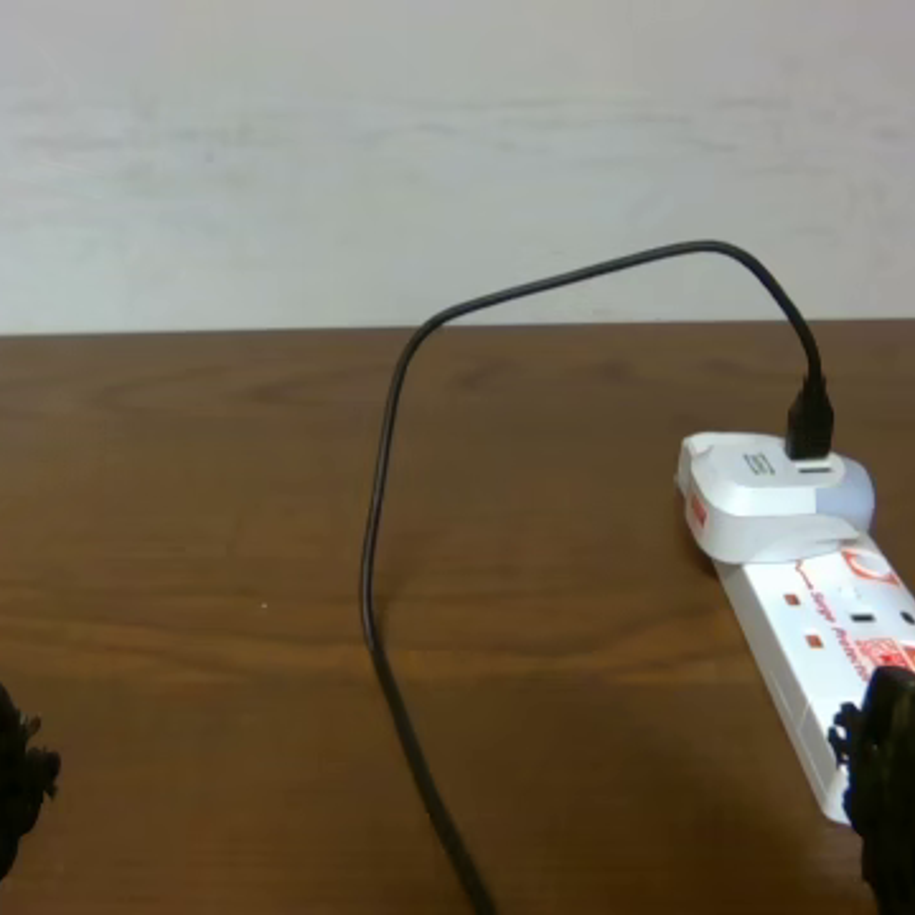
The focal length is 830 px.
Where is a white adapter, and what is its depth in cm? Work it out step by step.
Location: (776, 509)
Endpoints: (748, 639), (887, 565)
Size in pixels = √((887 - 748)² + (639 - 565)²) = 157 px
Physical size ≈ 6.4 cm
Depth = focal length × physical size / size in pixels = 830 × 6.4 / 157 = 33.8 cm
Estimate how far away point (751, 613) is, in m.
0.324
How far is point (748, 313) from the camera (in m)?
0.603
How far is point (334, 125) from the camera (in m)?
0.544
